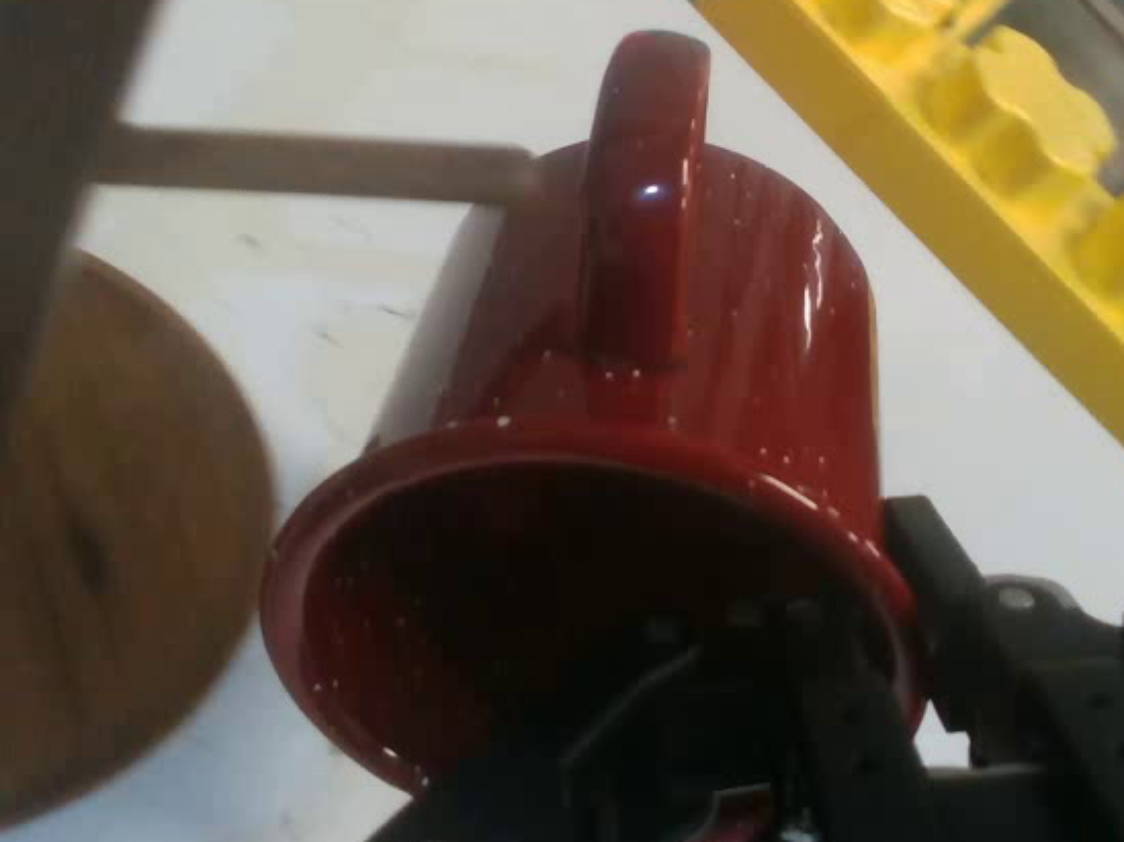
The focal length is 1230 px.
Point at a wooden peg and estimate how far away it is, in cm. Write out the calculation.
Location: (306, 164)
Edges: (102, 154), (534, 177)
Span in the image = sqrt((534 - 102)^2 + (177 - 154)^2) = 433 px
Real span: about 6.1 cm
Distance from the camera = focal length * real span / span in the image = 1230 * 6.1 / 433 = 17.3 cm
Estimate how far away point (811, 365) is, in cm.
16.5
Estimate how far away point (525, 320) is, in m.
0.16
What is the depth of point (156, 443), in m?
0.30
